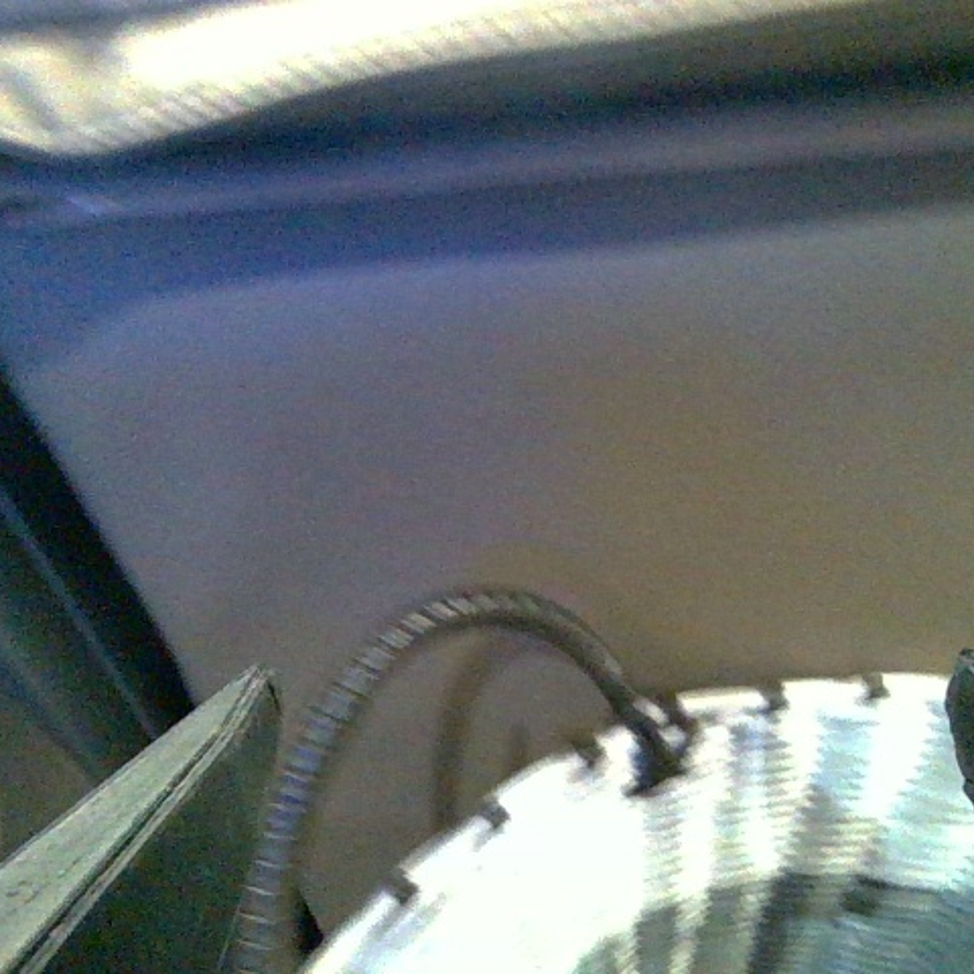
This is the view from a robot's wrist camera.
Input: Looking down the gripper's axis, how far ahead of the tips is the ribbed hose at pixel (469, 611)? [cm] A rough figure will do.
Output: About 11 centimetres.
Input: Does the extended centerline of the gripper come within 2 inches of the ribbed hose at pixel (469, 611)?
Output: No.
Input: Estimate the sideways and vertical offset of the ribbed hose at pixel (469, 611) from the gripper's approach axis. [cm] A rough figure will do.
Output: Left by 3 centimetres / down by 7 centimetres.
